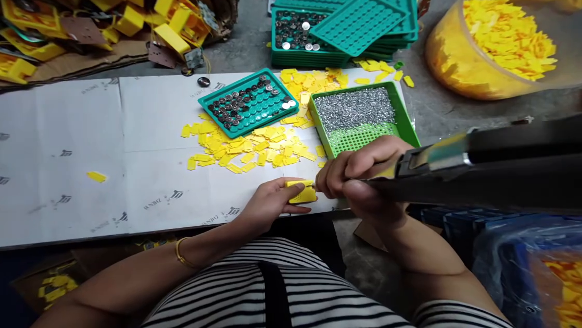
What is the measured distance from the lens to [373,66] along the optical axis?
0.325 meters

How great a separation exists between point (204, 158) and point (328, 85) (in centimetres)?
27.6

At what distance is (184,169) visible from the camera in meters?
0.276

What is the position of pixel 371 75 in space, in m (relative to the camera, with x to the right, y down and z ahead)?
(0.149, -0.217, 0.323)

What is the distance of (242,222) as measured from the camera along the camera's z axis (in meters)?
0.201

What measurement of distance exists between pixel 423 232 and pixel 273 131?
0.275 meters

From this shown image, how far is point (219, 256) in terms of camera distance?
8.16 inches

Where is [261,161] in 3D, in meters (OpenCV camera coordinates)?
(-0.051, -0.006, 0.285)

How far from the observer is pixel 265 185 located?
241 mm

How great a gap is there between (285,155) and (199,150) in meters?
0.146

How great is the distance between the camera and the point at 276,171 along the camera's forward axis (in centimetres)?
28.6

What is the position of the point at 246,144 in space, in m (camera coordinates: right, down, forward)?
(-0.075, -0.044, 0.281)

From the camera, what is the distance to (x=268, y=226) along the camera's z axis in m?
0.213

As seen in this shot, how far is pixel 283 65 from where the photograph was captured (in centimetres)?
30.8

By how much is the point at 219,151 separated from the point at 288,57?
9.53 inches

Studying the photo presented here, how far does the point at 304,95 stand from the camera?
298 millimetres
